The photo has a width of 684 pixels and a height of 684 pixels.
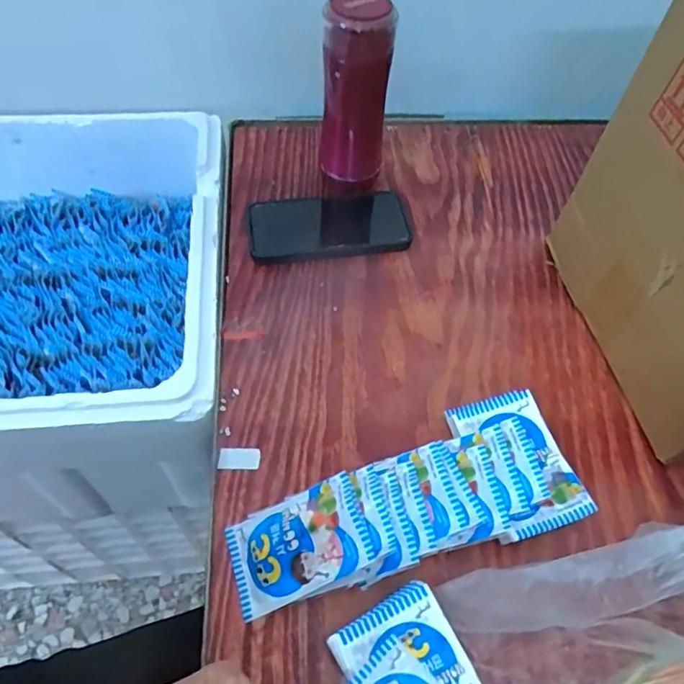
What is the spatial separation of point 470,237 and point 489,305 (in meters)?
0.093

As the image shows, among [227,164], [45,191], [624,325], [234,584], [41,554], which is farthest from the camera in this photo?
[41,554]

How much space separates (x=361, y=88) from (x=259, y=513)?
405mm

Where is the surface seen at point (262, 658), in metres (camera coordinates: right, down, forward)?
(-0.053, 0.210, 0.365)

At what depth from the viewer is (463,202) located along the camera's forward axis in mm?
622

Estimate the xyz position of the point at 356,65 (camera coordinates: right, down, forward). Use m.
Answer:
(0.013, -0.260, 0.515)

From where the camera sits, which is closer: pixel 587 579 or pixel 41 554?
pixel 587 579

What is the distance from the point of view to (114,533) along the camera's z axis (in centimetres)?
76.1

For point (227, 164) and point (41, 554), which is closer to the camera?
point (227, 164)

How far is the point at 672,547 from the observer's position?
1.006 feet

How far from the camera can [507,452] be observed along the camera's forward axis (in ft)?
1.342

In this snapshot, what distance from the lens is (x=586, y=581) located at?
32.6 centimetres

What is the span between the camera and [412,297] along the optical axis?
0.543 metres

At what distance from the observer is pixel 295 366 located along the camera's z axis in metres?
0.494

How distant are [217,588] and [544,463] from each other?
0.260 meters

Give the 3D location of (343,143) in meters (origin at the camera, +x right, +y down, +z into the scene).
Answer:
(0.001, -0.214, 0.593)

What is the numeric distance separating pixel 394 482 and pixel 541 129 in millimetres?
532

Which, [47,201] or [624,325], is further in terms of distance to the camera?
[47,201]

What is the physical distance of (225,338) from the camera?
50.8cm

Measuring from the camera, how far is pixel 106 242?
70.2 cm

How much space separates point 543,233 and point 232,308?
13.55 inches

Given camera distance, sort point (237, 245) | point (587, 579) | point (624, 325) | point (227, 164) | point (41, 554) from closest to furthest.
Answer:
point (587, 579)
point (624, 325)
point (237, 245)
point (227, 164)
point (41, 554)

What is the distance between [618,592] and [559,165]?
515mm
